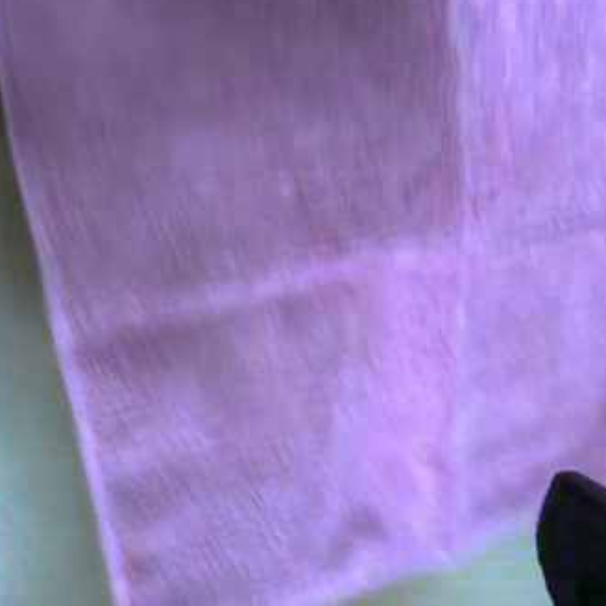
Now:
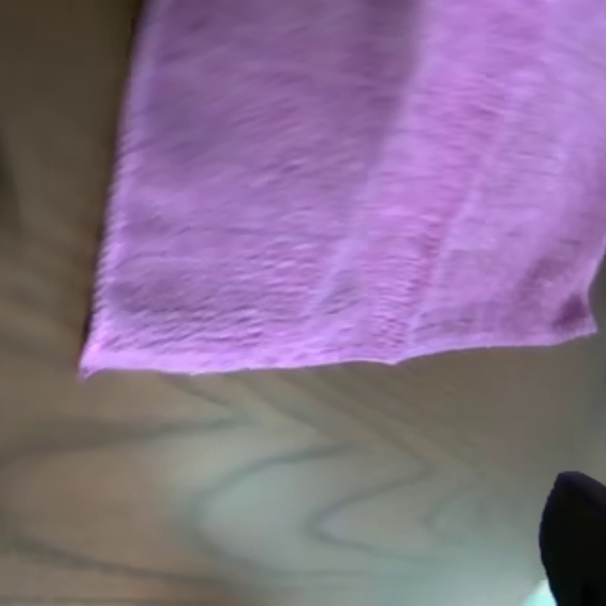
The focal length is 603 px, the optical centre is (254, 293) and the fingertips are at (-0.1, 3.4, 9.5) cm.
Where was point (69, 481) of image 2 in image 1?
out of view
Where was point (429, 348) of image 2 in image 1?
[496, 534]
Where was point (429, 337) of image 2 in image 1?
[491, 524]
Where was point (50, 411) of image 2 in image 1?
out of view
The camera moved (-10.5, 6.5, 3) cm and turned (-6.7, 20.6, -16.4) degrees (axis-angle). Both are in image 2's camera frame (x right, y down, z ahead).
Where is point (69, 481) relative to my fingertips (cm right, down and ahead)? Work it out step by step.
In image 1: out of view, so can't triangulate
Depth ≈ 18.7 cm
Right of the camera = (x - centre x) · depth / focal length = (69 - 254) · 18.7 / 603 = -5.7 cm
Down from the camera = (y - centre y) · depth / focal length = (481 - 293) · 18.7 / 603 = 5.8 cm
From the fingertips = (right, down, depth) - fingertips = (-5.7, 5.8, 18.7) - (-0.1, 3.4, 9.5) = (-5.6, 2.4, 9.2) cm
Between the fingers? no
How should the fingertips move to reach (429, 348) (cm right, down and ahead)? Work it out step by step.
In image 1: (496, 534)
Lens distortion: small
Without the rotation = (496, 534) rotated by (6.7, -20.6, 16.4) degrees = (206, 468)
Disparity in x = 206 - 429 = -223 px
Pixels from centre = 206 - 254 = -48 px
Depth = (focal length · move right - pixels from centre · move ahead) / disparity = (603 · (-10.5) - (-48) · 3) / (-223) = (-6331.5 - (-144)) / (-223) = -6187.5 / (-223) = 27.7 cm
Right of the camera = (x - centre x) · depth / focal length = (429 - 254) · 27.7 / 603 = 8.0 cm
Down from the camera = (y - centre y) · depth / focal length = (348 - 293) · 27.7 / 603 = 2.5 cm
From the fingertips = (right, down, depth) - fingertips = (8.0, 2.5, 27.7) - (-0.1, 3.4, 9.5) = (8.1, -0.9, 18.2) cm
Between the fingers? no
